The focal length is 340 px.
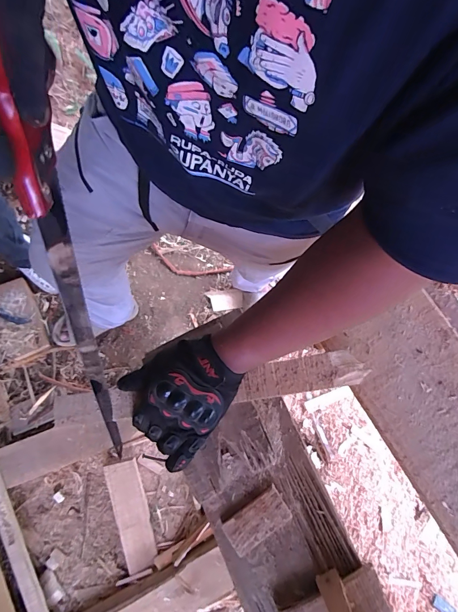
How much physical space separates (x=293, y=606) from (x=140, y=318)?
0.97 meters

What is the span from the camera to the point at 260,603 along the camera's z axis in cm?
41.0

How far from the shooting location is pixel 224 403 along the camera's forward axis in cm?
41.3

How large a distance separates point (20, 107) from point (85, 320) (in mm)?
1001

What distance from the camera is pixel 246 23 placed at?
18.0cm

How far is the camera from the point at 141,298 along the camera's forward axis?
4.105 feet

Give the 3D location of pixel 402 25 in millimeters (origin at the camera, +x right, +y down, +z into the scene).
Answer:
(75, -121, 146)

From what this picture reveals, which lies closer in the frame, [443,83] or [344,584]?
[443,83]

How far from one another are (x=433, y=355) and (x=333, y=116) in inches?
15.32

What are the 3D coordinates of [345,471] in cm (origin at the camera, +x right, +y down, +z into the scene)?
(35.6, 50.5, 102.9)

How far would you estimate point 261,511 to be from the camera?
422 millimetres

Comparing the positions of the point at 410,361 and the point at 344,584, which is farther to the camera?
the point at 410,361

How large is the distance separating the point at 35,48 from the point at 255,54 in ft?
0.52

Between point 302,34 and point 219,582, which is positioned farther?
point 219,582

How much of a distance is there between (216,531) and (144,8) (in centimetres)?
53.1

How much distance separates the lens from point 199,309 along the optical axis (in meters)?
1.31

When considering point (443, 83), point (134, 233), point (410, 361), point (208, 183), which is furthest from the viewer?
point (134, 233)

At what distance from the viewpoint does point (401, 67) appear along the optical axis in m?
0.16

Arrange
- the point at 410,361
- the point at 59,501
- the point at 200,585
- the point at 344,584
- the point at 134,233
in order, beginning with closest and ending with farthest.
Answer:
the point at 344,584
the point at 410,361
the point at 134,233
the point at 200,585
the point at 59,501

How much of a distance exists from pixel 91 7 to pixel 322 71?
0.620ft

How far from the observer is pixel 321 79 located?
0.18m

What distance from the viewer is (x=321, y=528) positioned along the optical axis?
42.7cm

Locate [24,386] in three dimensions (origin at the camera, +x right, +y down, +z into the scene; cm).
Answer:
(-68.5, 27.1, 112.9)
